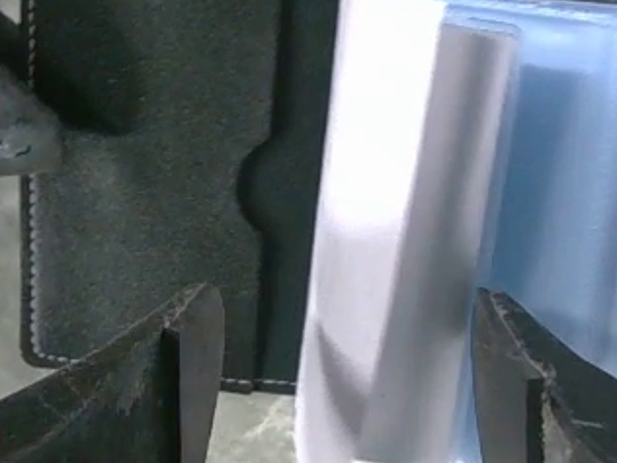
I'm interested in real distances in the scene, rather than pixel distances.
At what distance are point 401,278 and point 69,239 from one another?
0.093 m

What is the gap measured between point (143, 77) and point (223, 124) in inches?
0.80

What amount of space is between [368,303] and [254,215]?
0.053 metres

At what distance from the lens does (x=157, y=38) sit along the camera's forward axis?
185 millimetres

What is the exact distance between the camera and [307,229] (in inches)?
7.57

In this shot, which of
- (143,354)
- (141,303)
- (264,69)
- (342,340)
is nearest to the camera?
(143,354)

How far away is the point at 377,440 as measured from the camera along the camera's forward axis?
0.151 m

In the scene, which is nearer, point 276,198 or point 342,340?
point 342,340

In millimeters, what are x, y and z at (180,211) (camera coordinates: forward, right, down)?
(197, -29, -5)

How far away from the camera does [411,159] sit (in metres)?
0.138

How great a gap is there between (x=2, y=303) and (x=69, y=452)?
0.786 ft

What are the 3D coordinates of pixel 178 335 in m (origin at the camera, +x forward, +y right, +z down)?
(0.124, -0.018, 0.015)

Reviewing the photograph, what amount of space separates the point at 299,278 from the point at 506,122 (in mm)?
72

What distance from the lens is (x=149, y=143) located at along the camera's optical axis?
0.193 meters

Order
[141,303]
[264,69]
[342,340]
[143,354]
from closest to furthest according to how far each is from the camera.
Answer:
1. [143,354]
2. [342,340]
3. [264,69]
4. [141,303]

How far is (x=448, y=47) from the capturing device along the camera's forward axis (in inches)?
5.20

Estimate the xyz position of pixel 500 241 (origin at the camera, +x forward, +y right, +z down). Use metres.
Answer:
(0.158, 0.036, 0.002)

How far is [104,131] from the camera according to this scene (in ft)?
0.637

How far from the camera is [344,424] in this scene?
15.6 centimetres

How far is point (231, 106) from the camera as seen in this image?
18.7cm

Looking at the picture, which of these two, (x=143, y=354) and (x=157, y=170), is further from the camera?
(x=157, y=170)

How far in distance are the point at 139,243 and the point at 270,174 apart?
0.117ft
